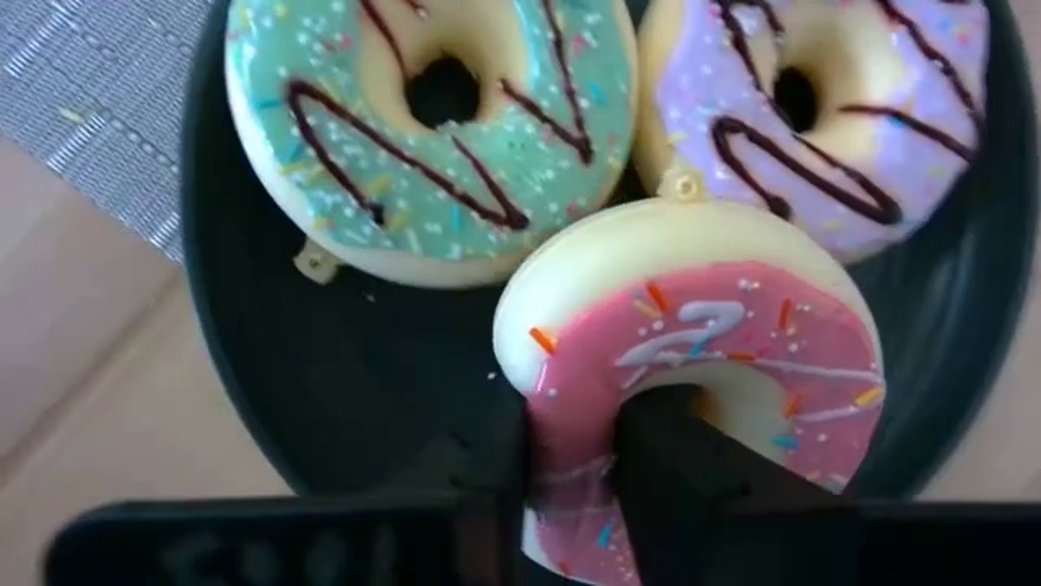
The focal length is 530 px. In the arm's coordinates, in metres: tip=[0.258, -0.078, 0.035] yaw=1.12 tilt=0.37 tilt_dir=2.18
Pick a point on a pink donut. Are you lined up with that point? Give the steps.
Pink donut: pixel (700, 358)
Spot straight below the gripper: (539, 365)
Gap right in the picture ~ 0.014 m
Gap up in the picture ~ 0.010 m
Picture right, in the arm's axes = (cos(yaw), sin(yaw)) = (cos(1.12), sin(1.12)) = (0.436, 0.900)
Picture up, in the arm's axes = (-sin(yaw), cos(yaw)) = (-0.900, 0.436)
Move = gap right * picture right + gap up * picture up = 0.014 * (0.436, 0.900) + 0.010 * (-0.900, 0.436) = (-0.003, 0.017) m
Goal = tip + move = (0.258, -0.078) + (-0.003, 0.017) = (0.255, -0.061) m
Length of the move = sqrt((-0.003)**2 + 0.017**2) = 0.017 m
Lined up (within 0.02 m)? 0.017 < 0.02, so yes
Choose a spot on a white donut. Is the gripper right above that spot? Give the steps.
White donut: pixel (822, 106)
Spot straight below the gripper: (539, 365)
Gap right in the picture ~ 0.062 m
Gap up in the picture ~ 0.065 m
Picture right, in the arm's axes = (cos(yaw), sin(yaw)) = (cos(1.12), sin(1.12)) = (0.436, 0.900)
Picture up, in the arm's axes = (-sin(yaw), cos(yaw)) = (-0.900, 0.436)
Move = gap right * picture right + gap up * picture up = 0.062 * (0.436, 0.900) + 0.065 * (-0.900, 0.436) = (-0.031, 0.084) m
Goal = tip + move = (0.258, -0.078) + (-0.031, 0.084) = (0.227, 0.006) m
Length of the move = sqrt((-0.031)**2 + 0.084**2) = 0.090 m
Lined up (within 0.02 m)? 0.090 >= 0.02, so no
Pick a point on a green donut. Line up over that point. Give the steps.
Green donut: pixel (433, 132)
Spot straight below the gripper: (539, 365)
Gap right in the picture ~ -0.028 m
Gap up in the picture ~ 0.052 m
Picture right, in the arm's axes = (cos(yaw), sin(yaw)) = (cos(1.12), sin(1.12)) = (0.436, 0.900)
Picture up, in the arm's axes = (-sin(yaw), cos(yaw)) = (-0.900, 0.436)
Move = gap right * picture right + gap up * picture up = -0.028 * (0.436, 0.900) + 0.052 * (-0.900, 0.436) = (-0.059, -0.003) m
Goal = tip + move = (0.258, -0.078) + (-0.059, -0.003) = (0.199, -0.081) m
Length of the move = sqrt((-0.059)**2 + (-0.003)**2) = 0.059 m
Lined up before the move (within 0.02 m)? 0.059 >= 0.02, so no
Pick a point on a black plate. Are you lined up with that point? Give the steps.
Black plate: pixel (259, 310)
Spot straight below the gripper: (539, 365)
Gap right in the picture ~ -0.065 m
Gap up in the picture ~ 0.016 m
Picture right, in the arm's axes = (cos(yaw), sin(yaw)) = (cos(1.12), sin(1.12)) = (0.436, 0.900)
Picture up, in the arm's axes = (-sin(yaw), cos(yaw)) = (-0.900, 0.436)
Move = gap right * picture right + gap up * picture up = -0.065 * (0.436, 0.900) + 0.016 * (-0.900, 0.436) = (-0.043, -0.052) m
Goal = tip + move = (0.258, -0.078) + (-0.043, -0.052) = (0.215, -0.130) m
Length of the move = sqrt((-0.043)**2 + (-0.052)**2) = 0.067 m
Lined up (within 0.02 m)? 0.067 >= 0.02, so no
